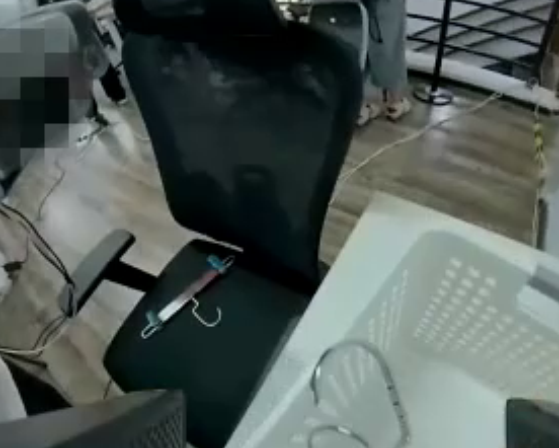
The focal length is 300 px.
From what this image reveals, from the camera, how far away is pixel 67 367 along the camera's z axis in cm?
127.0

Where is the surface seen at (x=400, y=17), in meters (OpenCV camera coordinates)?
(0.538, -1.008, 1.269)

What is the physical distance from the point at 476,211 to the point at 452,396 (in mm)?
1325

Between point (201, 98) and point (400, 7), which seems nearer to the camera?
point (201, 98)

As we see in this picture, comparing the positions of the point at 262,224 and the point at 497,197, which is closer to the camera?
the point at 262,224

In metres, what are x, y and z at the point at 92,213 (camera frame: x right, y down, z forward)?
(-1.214, -0.078, 1.910)

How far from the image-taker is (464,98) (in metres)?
1.95

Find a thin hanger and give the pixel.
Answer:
(185, 301)

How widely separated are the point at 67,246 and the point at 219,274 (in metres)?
1.49

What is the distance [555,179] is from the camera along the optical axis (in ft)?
3.97

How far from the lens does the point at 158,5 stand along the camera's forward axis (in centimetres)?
42.9

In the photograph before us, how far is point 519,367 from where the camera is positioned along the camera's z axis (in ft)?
0.72

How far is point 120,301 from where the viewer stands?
144.7 cm

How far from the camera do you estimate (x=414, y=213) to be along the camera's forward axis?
471 mm

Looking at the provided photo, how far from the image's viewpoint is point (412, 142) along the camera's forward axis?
67.93 inches

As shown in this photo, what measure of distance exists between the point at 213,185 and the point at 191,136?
0.11 m

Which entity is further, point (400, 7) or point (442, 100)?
point (442, 100)

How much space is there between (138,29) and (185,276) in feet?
1.95
